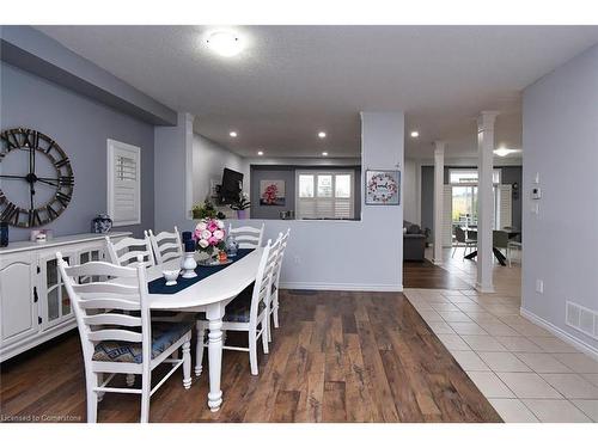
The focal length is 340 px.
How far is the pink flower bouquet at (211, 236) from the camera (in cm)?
260.2
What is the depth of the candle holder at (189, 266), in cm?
231.8
